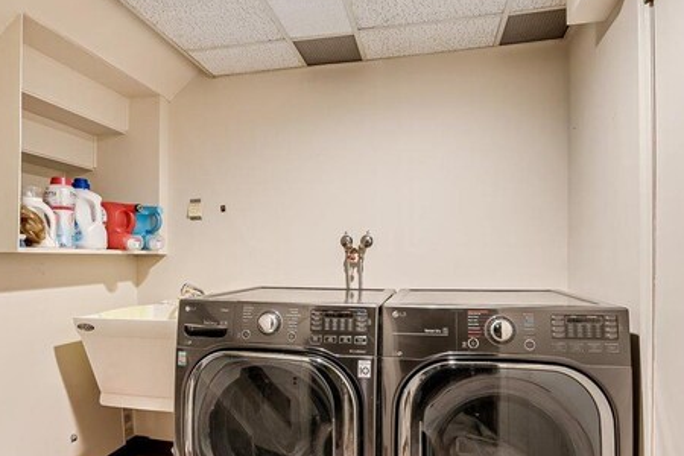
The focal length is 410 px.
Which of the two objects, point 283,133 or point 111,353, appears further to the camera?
point 283,133

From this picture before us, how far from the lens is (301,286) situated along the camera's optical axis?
2.26 meters

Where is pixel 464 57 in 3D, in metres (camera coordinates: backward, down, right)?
(-2.19, -0.87, 0.63)

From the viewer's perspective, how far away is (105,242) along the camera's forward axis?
2.10 meters

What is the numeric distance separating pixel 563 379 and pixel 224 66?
2.21 metres

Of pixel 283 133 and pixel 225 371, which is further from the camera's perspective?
pixel 283 133

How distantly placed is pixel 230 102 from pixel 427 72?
113 cm

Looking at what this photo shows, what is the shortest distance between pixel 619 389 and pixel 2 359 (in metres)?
2.30

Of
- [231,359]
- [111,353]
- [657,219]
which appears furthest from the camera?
[111,353]

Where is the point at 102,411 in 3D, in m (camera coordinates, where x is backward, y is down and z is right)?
(-2.20, 1.01, -1.31)

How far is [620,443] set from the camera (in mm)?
1158

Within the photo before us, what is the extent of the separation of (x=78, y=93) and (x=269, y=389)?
179 centimetres

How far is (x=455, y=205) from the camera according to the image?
2.14m

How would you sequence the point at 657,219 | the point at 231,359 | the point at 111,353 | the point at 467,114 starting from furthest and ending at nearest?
the point at 467,114 → the point at 111,353 → the point at 231,359 → the point at 657,219

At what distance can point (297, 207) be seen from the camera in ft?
7.60

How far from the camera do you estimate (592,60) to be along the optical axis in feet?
5.64

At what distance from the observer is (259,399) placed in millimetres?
1422

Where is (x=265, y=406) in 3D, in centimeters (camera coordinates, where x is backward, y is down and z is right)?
(-141, 63, -27)

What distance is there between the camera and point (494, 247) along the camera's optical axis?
208cm

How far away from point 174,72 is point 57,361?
1626mm

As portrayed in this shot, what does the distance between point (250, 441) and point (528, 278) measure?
1488 mm

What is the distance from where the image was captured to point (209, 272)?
2.41 m

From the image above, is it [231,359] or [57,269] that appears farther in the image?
[57,269]
